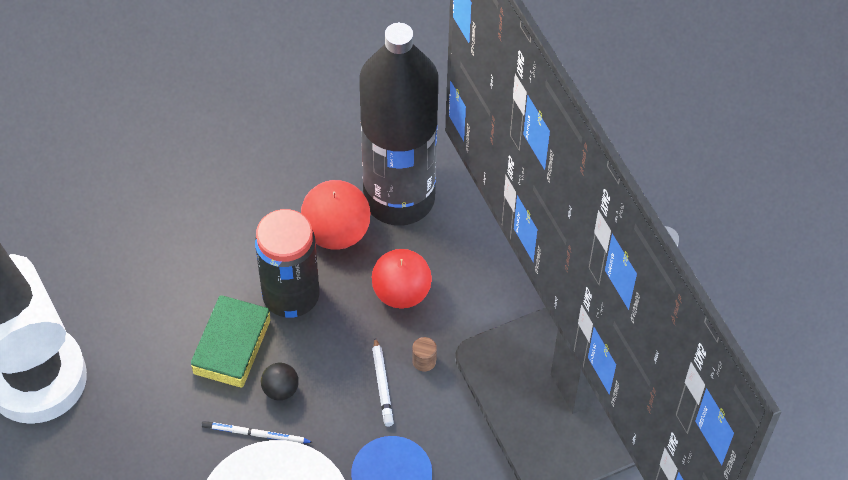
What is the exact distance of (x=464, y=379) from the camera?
6.346 feet

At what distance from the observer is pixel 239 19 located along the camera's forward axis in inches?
87.27

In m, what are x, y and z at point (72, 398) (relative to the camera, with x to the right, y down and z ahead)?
(-0.394, 0.178, 1.899)

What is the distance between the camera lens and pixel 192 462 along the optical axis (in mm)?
1878

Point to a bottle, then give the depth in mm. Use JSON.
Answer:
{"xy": [399, 129], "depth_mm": 1881}

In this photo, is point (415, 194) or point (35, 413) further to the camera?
point (415, 194)

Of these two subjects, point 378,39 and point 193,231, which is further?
point 378,39

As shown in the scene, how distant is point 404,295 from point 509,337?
131mm

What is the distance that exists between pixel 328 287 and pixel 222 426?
218 millimetres

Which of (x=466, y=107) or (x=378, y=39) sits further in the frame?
(x=378, y=39)

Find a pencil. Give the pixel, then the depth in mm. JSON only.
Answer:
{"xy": [382, 384], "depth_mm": 1921}

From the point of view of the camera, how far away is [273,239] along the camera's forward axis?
1871 millimetres

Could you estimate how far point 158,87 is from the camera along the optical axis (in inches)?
84.87

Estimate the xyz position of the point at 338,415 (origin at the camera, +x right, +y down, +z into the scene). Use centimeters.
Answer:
(-9.7, 19.8, 191.1)

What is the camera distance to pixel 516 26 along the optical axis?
1.585 metres

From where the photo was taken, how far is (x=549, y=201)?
1.678 metres

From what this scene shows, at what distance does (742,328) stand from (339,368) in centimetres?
47.2

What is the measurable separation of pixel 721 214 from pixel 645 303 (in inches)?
22.35

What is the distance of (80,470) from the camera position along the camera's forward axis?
1.872 metres
